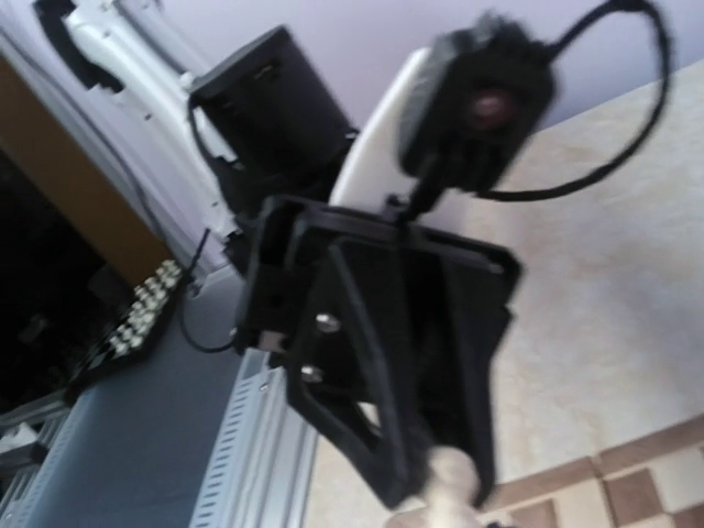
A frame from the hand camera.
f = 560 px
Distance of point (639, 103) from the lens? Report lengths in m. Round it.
About 0.61 m.
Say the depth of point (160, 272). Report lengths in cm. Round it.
It's 101 cm away.
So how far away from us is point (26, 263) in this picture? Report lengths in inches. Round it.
I'd estimate 85 in.
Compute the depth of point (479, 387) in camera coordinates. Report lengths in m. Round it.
0.15 m or so.
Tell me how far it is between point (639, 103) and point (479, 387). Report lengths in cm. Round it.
The distance is about 60 cm.
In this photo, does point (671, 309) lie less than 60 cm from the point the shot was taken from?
yes
